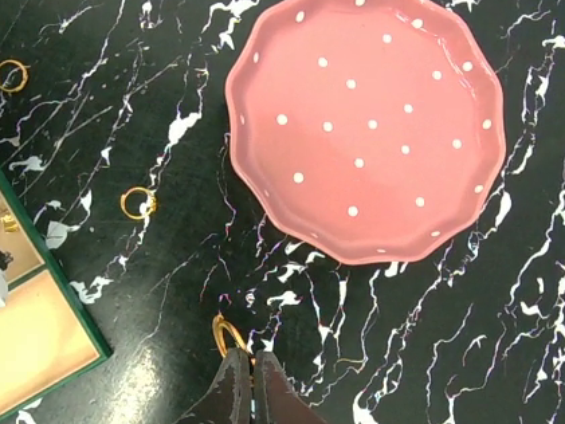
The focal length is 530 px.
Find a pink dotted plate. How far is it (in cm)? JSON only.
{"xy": [364, 91], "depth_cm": 36.6}
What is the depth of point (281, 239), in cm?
36.4
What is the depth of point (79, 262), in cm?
34.3
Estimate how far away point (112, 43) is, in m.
0.350
